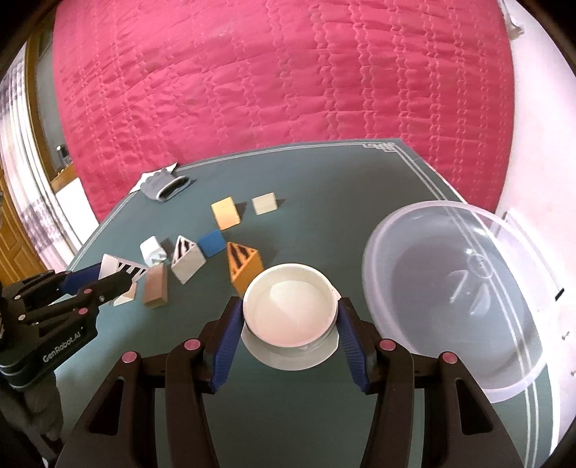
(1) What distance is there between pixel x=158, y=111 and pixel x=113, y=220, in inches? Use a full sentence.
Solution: Measured point to point, pixel x=158, y=111 and pixel x=113, y=220 are 13 in apart.
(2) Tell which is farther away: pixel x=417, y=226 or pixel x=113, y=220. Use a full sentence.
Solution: Comparing pixel x=113, y=220 and pixel x=417, y=226, the more distant object is pixel x=113, y=220.
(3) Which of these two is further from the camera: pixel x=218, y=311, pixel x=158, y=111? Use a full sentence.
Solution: In this photo, of pixel x=218, y=311 and pixel x=158, y=111, the more distant one is pixel x=158, y=111.
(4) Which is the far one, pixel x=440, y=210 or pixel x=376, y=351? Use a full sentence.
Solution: Of the two, pixel x=440, y=210 and pixel x=376, y=351, the farther is pixel x=440, y=210.
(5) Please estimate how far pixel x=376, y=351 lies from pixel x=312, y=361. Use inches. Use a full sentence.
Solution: A string stretched from pixel x=376, y=351 to pixel x=312, y=361 would measure 2 in.
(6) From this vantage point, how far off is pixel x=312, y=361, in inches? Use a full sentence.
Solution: The camera is separated from pixel x=312, y=361 by 4 in.
